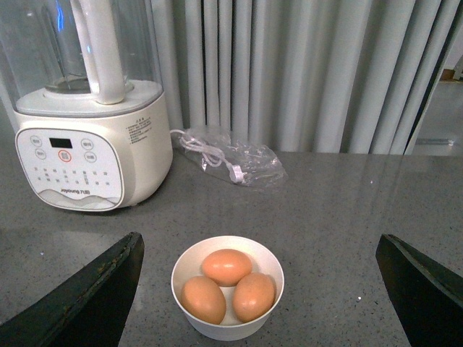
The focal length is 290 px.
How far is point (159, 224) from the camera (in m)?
0.441
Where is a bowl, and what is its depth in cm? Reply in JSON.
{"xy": [230, 330], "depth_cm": 25.9}
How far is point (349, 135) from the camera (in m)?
0.687
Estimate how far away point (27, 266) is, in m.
0.366
